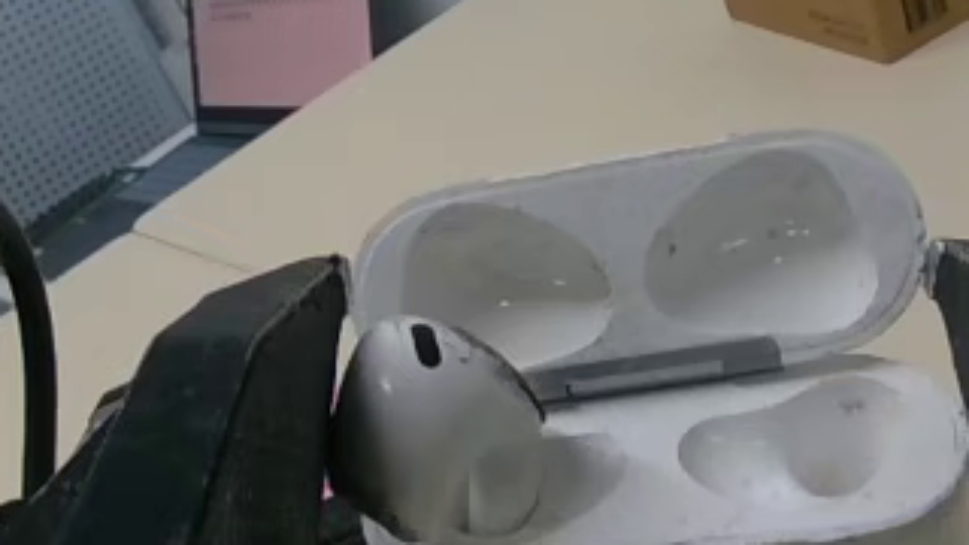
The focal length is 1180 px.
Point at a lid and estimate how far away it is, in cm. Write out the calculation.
Pixel: (746, 255)
Edges: (620, 161), (659, 384)
Apparent span = √((659 - 620)² + (384 - 161)²) = 226 px
Actual span ≈ 2.1 cm
Depth = focal length · actual span / apparent span = 1180 · 2.1 / 226 = 11.0 cm
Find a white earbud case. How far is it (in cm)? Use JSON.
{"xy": [755, 485], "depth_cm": 9.9}
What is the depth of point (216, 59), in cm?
104.7
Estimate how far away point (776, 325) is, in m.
0.108
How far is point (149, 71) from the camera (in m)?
1.133
